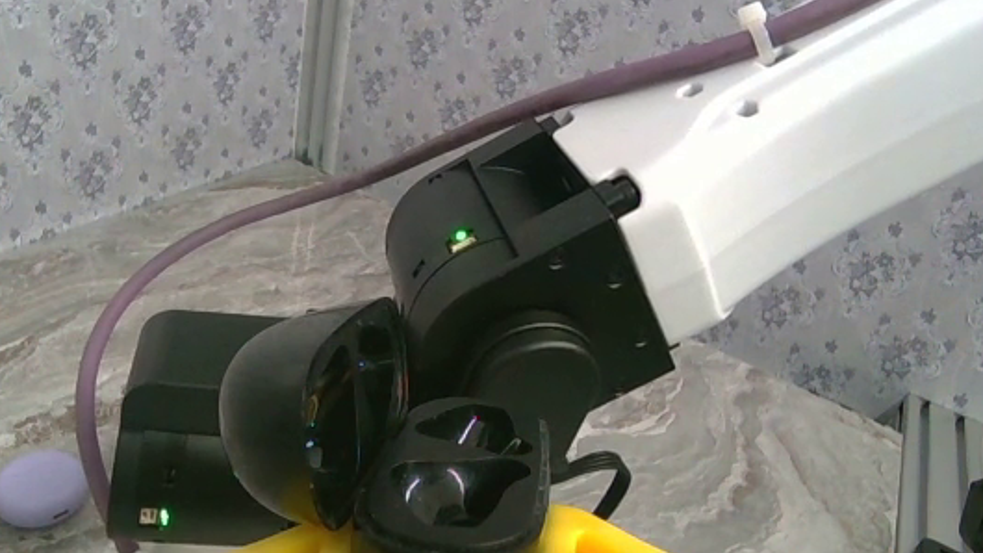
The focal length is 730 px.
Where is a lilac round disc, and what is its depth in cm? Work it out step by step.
Pixel: (39, 487)
Endpoints: (38, 451), (38, 527)
Size in the image = 527 − 451 = 76 px
True size ≈ 4.5 cm
Distance from the camera = focal length × true size / size in the image = 730 × 4.5 / 76 = 43.2 cm
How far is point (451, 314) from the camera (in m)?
0.172
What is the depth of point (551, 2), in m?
0.739
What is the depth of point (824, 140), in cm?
17.4
